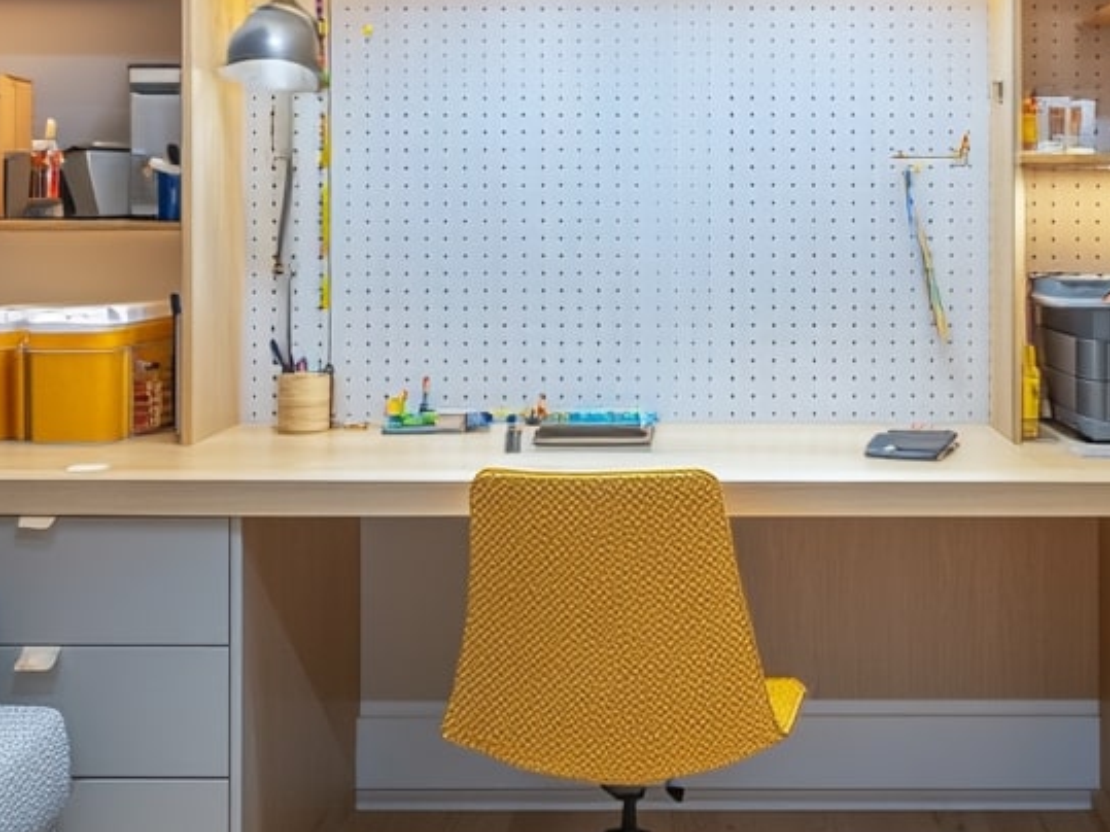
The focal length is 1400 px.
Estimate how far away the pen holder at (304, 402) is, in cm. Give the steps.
Edge pixels: (304, 369), (304, 434)
True size ~ 12.9 cm
Size in the image = 434 - 369 = 65 px
Depth = focal length * true size / size in the image = 1400 * 12.9 / 65 = 277.8 cm
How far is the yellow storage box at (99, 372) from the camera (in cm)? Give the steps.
Edge pixels: (22, 370), (174, 370)
True size ~ 28.6 cm
Size in the image = 174 - 22 = 152 px
Depth = focal length * true size / size in the image = 1400 * 28.6 / 152 = 263.4 cm
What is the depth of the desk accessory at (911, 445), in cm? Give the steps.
Edge pixels: (866, 443), (956, 447)
True size ~ 16.4 cm
Size in the image = sqrt((956 - 866)**2 + (447 - 443)**2) = 90 px
Depth = focal length * true size / size in the image = 1400 * 16.4 / 90 = 255.1 cm
